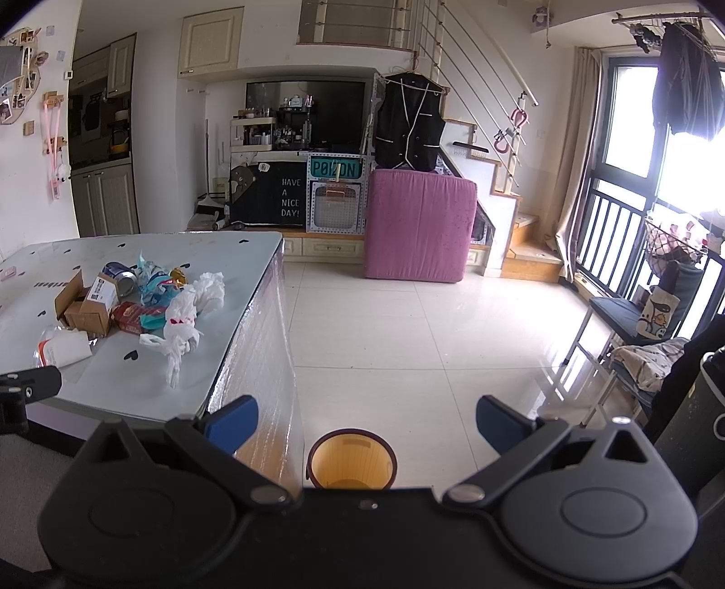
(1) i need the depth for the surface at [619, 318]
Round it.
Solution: about 137 cm
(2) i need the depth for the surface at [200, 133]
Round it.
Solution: about 223 cm
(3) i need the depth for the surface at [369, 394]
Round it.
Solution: about 146 cm
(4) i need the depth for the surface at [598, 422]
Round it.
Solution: about 132 cm
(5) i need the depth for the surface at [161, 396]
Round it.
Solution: about 37 cm
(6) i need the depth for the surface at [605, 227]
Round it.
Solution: about 225 cm
